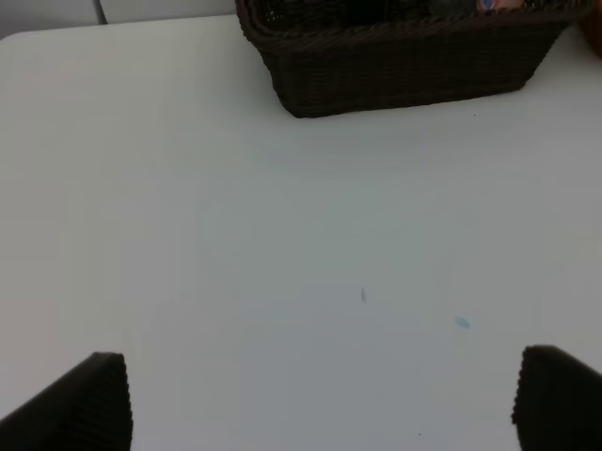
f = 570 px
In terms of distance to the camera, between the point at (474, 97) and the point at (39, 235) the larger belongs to the point at (474, 97).
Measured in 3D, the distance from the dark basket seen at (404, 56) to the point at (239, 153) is seventeen centimetres.
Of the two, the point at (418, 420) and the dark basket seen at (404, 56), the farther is the dark basket seen at (404, 56).
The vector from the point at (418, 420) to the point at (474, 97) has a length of thirty-one centimetres.
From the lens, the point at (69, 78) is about fifty-eight centimetres away.
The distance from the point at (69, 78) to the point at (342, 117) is twenty-eight centimetres.
